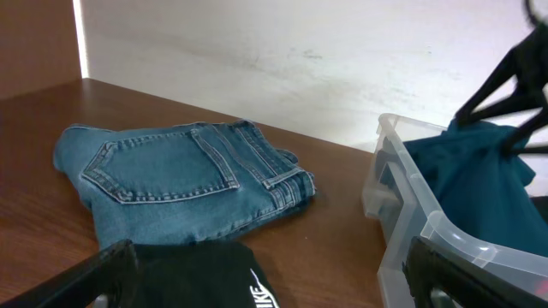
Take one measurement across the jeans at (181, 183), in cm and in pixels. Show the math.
True span ≈ 26.5 cm
Endpoints: (74, 186), (312, 180)
Span in pixels = sqrt((312 - 74)^2 + (186 - 180)^2) = 238 px
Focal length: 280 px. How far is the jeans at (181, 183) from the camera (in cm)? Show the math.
Distance = focal length * true span / span in pixels = 280 * 26.5 / 238 = 31.2 cm
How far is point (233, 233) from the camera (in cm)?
30.0
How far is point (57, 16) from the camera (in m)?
0.569
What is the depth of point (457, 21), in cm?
48.7
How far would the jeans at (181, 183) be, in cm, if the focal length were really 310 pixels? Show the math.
Distance = focal length * true span / span in pixels = 310 * 26.5 / 238 = 34.5 cm
